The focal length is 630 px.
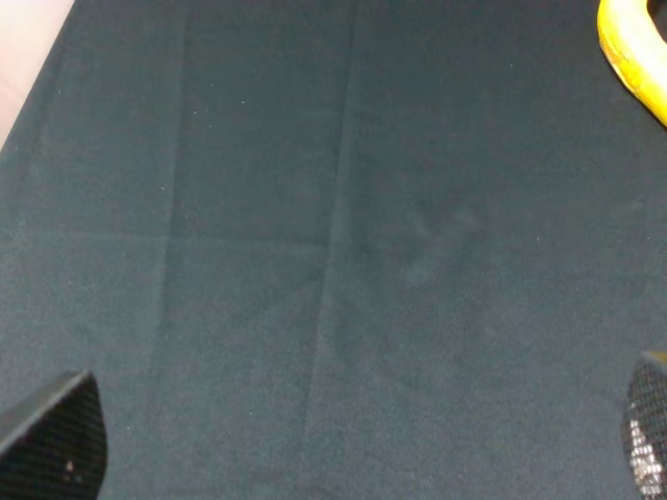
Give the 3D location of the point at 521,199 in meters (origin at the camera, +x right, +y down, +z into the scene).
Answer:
(0.121, -0.036, 0.421)

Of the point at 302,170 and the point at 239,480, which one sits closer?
the point at 239,480

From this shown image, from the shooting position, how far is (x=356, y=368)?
35.8cm

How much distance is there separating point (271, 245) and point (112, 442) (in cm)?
14.4

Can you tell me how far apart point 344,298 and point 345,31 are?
0.765 feet

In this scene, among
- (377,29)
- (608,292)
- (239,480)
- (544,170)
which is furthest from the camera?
(377,29)

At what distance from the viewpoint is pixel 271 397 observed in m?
0.35

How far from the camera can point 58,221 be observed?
0.40 meters

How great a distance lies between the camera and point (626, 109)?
1.519 feet

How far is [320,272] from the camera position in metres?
0.39

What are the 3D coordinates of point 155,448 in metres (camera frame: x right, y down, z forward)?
(-0.096, 0.102, 0.333)

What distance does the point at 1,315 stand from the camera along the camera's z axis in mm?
369

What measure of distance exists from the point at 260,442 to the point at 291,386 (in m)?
0.03

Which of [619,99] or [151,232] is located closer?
[151,232]

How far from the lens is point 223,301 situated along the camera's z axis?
377mm

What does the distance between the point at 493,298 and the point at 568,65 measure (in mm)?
215

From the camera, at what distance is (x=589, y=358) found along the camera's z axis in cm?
36.5

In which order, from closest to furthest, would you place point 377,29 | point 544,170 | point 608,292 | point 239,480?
point 239,480 → point 608,292 → point 544,170 → point 377,29

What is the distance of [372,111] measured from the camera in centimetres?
45.6

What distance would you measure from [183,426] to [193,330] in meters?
0.06

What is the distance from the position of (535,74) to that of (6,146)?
38.0 centimetres

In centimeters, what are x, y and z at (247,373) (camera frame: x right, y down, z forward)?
(-5.2, 6.7, 35.5)

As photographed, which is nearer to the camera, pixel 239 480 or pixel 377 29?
pixel 239 480
